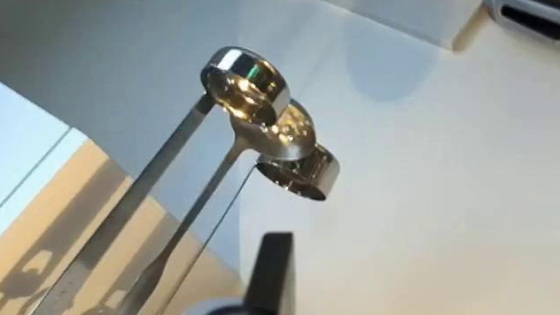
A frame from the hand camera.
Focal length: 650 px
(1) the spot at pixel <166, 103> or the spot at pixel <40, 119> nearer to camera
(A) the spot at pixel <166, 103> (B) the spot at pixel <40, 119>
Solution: B
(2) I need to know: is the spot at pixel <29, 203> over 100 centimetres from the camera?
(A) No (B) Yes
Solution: A
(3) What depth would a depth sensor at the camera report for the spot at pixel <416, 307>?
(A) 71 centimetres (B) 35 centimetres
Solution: A
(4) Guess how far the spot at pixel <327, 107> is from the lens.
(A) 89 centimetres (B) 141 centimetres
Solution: A
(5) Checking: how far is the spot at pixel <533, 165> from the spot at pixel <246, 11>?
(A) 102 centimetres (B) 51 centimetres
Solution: B
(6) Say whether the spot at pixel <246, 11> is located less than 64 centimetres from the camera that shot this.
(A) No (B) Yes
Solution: A
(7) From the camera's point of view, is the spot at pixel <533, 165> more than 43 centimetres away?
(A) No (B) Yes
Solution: B
